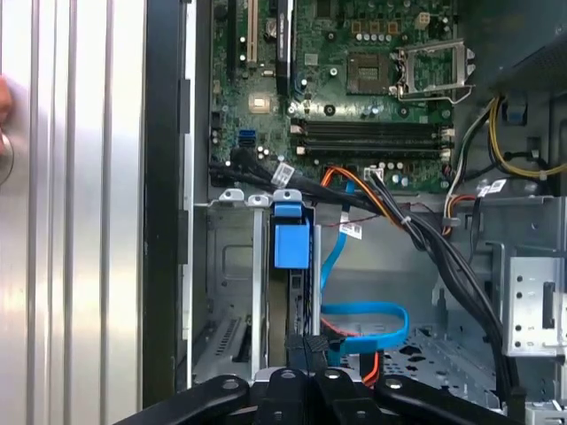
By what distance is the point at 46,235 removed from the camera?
14.76 inches

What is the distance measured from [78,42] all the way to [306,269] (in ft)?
1.179

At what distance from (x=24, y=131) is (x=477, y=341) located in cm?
50.2

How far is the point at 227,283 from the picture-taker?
0.373 metres

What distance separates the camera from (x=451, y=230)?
332mm

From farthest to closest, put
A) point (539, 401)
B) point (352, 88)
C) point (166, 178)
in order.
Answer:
point (352, 88), point (539, 401), point (166, 178)

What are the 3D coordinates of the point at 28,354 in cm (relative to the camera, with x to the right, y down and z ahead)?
(-27.4, 14.8, 37.5)

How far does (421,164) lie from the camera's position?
0.355 meters

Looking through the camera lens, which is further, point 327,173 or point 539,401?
point 327,173

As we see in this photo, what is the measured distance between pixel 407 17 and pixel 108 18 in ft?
1.038

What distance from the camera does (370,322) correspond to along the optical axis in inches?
14.82

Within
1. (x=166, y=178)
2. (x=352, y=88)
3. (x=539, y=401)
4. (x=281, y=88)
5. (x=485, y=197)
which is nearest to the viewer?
(x=166, y=178)

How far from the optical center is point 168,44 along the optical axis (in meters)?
0.197

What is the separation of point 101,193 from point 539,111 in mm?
473

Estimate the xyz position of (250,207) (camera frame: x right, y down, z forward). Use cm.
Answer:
(-2.0, -0.6, 22.0)

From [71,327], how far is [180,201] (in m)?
0.273

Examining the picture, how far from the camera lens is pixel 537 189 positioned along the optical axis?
0.341 metres

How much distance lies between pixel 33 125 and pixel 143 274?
0.291 metres

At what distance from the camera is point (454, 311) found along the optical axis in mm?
346

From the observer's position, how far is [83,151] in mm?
376

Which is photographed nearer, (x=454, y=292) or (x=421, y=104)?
(x=454, y=292)

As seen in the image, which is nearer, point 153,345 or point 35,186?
point 153,345

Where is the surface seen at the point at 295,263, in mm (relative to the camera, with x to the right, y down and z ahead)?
(8, 28, 216)
